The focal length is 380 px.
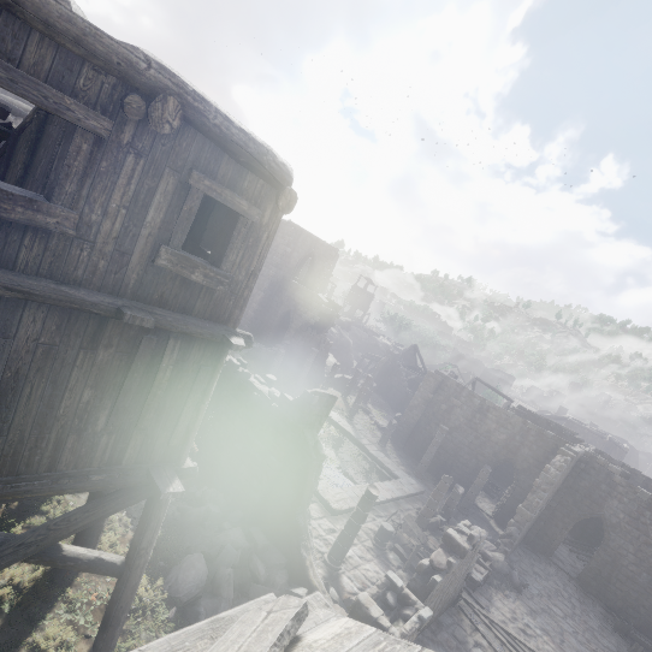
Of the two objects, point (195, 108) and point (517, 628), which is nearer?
point (195, 108)

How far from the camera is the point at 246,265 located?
6.43 m

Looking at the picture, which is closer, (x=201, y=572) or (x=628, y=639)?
(x=201, y=572)

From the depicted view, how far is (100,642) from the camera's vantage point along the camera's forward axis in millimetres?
7354

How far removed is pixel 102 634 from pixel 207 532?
14.6 feet

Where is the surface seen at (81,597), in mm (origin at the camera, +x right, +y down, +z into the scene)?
(-5331, 5890, 8082)

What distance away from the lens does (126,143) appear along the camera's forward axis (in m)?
4.57

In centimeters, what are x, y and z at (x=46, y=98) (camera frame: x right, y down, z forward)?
(-289, -235, 386)

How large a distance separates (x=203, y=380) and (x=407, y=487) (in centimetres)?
1999

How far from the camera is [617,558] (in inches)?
870

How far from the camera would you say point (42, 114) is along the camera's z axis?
8.95 metres

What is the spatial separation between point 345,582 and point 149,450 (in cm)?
1058

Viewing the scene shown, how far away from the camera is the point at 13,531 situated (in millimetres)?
8453

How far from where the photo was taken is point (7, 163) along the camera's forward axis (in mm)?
10632

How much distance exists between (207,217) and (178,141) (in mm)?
2534

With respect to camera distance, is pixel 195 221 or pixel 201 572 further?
pixel 201 572

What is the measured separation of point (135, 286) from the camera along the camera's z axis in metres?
5.29

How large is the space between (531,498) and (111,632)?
2044 centimetres

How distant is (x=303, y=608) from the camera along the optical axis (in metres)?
3.47

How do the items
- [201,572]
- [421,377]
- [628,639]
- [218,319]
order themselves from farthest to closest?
[421,377] > [628,639] > [201,572] > [218,319]

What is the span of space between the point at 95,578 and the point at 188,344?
6.85m

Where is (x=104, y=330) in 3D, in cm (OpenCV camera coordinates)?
(-307, 6, 518)

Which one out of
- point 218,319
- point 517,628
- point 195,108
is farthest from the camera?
point 517,628
